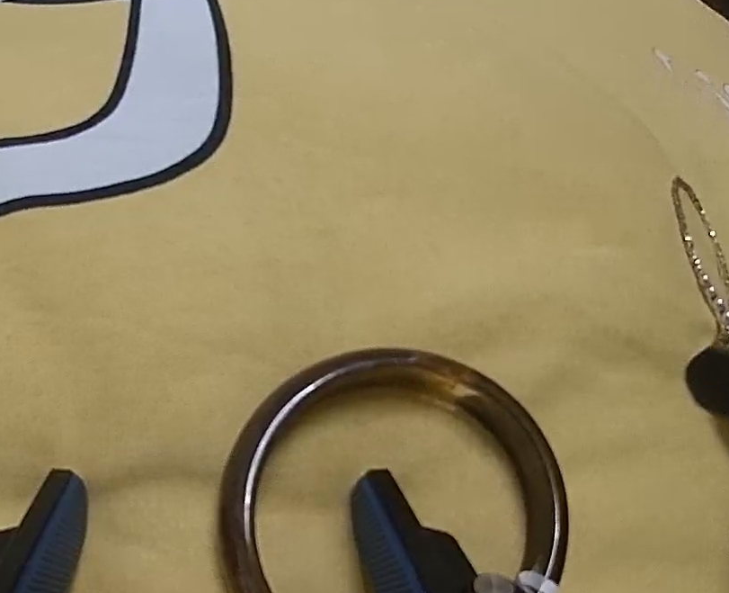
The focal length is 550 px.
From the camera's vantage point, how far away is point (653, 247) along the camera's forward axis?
168 millimetres

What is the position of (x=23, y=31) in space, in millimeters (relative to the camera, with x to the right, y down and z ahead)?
(-120, -105, 162)

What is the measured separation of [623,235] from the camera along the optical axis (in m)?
0.167

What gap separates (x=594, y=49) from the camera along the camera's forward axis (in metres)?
0.264

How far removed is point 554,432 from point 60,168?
14.3 centimetres

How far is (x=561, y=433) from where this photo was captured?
4.89 inches

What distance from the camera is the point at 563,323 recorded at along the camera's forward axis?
14.1 centimetres

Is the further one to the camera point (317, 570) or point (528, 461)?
point (528, 461)

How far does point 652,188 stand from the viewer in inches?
7.45

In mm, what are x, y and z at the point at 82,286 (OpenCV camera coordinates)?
(-63, -3, 113)

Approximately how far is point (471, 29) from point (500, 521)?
0.203 m

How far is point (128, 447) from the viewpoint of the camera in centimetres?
9.8

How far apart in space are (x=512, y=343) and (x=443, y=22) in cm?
15.8

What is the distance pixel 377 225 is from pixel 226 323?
0.159ft

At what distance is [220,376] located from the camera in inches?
4.34

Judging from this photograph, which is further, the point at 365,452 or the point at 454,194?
the point at 454,194

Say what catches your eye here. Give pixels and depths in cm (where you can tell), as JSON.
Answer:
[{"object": "yellow bedspread", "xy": [137, 306], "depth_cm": 11.4}, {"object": "dark amber bangle", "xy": [418, 364]}]
